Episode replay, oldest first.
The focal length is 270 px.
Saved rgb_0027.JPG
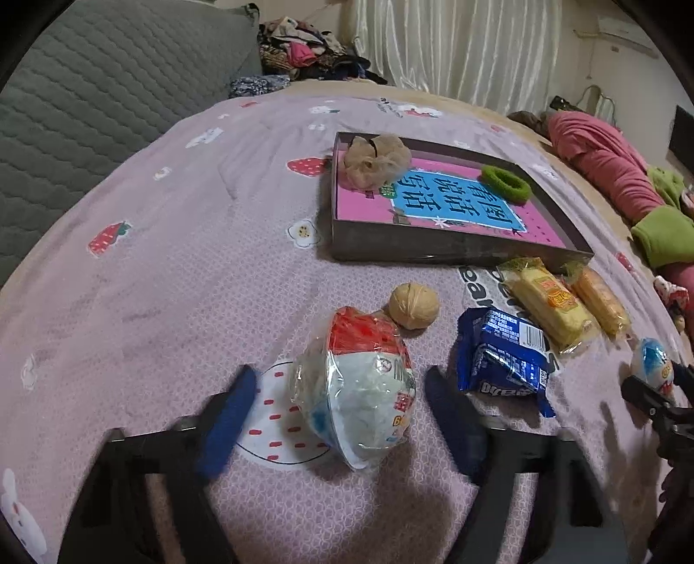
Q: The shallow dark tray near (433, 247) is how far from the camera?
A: around 20.7 centimetres
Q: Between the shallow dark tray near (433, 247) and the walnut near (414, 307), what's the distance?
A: around 7.6 centimetres
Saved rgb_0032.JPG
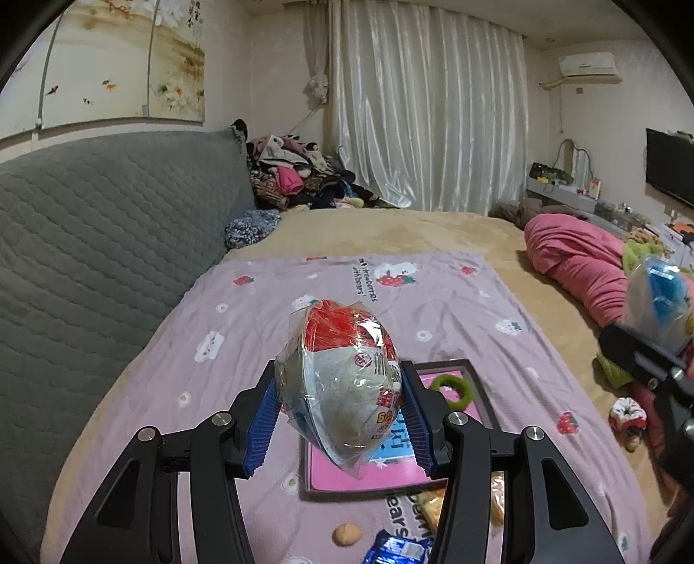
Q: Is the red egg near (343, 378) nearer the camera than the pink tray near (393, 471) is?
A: yes
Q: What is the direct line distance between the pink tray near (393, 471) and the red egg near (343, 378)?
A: around 33.9 centimetres
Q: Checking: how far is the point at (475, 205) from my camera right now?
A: around 250.5 centimetres
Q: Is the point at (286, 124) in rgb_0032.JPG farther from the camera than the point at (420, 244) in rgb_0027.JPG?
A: yes
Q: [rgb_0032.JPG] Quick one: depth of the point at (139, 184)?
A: around 59.2 centimetres
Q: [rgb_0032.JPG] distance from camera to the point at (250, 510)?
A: around 26.7 centimetres
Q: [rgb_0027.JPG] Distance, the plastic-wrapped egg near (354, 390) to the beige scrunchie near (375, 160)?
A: around 25.3 centimetres
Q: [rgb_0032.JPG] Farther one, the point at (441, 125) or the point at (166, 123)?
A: the point at (441, 125)
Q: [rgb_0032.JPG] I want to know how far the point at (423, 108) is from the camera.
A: around 197.6 centimetres
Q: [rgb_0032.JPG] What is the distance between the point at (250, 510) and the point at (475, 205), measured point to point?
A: around 301.2 centimetres
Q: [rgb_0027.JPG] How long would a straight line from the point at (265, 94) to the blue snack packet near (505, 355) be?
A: around 117.0 centimetres
